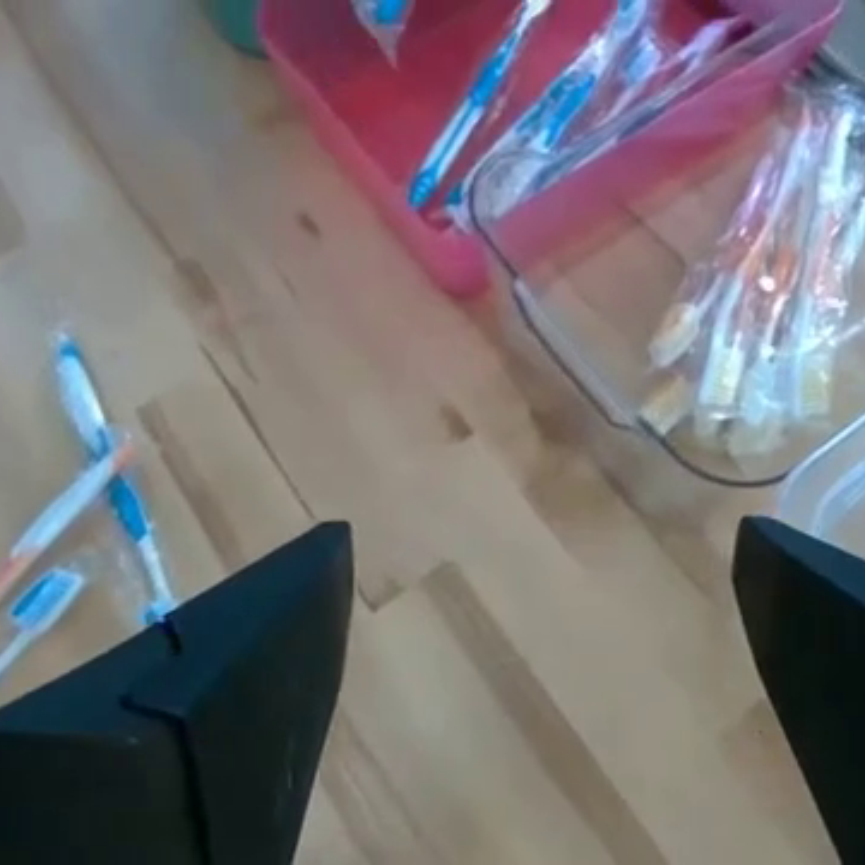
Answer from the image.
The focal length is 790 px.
### Would the tool's pointing direction hit within 45 millimeters of the pink tray at pixel column 378, row 104?
No.

### How far does the hand need to go straight ahead to be even with the pink tray at pixel column 378, row 104? Use mm. Answer in a sentence.
Projected onto the approach axis, the distance from the fingertips to the pink tray at pixel column 378, row 104 comes to 399 millimeters.

